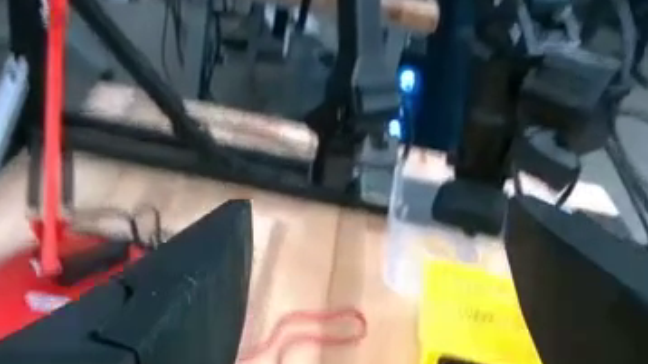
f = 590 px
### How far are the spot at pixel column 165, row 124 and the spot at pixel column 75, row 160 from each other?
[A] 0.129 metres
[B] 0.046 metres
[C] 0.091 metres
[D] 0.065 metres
[A] 0.129 metres

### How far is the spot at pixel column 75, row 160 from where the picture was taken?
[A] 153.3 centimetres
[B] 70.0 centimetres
[B] 70.0 centimetres

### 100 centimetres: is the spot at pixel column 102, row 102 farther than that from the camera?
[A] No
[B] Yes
[A] No

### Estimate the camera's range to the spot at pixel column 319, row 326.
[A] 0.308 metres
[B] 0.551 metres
[B] 0.551 metres

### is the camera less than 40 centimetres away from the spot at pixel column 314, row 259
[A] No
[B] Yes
[A] No

